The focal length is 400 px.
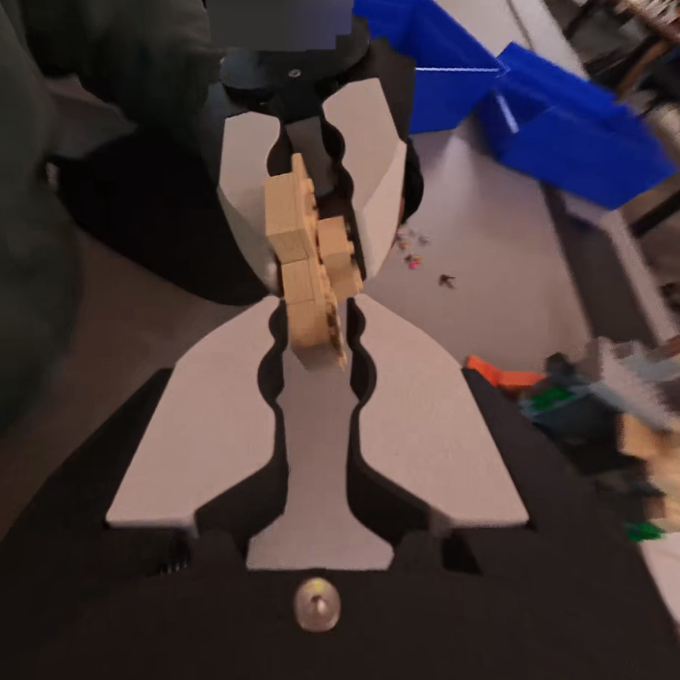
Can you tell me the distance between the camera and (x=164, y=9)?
0.288m

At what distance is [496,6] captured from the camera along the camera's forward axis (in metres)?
0.988

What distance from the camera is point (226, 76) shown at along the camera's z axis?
0.589 feet

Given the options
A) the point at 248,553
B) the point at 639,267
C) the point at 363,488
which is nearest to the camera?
the point at 363,488

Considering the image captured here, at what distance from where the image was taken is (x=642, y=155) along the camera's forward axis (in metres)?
0.634

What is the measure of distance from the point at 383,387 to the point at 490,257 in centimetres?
46.3

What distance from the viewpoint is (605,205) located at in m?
0.733

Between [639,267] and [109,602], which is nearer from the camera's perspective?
[109,602]

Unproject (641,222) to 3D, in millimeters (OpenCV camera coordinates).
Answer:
(1671, -661, 2295)

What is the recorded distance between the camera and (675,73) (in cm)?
329.8

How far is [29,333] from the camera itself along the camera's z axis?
0.684 ft

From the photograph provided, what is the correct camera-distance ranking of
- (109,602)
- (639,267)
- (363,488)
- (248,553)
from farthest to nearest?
1. (639,267)
2. (248,553)
3. (363,488)
4. (109,602)

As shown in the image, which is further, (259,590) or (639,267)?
(639,267)

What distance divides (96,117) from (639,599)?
1.526 feet

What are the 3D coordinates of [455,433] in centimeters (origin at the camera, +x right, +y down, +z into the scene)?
(2.2, 1.8, 8.0)

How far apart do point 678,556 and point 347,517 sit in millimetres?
322

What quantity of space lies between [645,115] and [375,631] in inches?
190.94

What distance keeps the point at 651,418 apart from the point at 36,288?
0.420m

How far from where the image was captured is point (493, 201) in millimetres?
579

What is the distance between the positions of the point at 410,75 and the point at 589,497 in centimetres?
16.7

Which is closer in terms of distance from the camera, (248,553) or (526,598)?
(526,598)

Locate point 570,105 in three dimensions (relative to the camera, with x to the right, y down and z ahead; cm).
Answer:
(43.5, -44.8, 76.5)

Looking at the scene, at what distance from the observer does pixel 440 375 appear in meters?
0.095
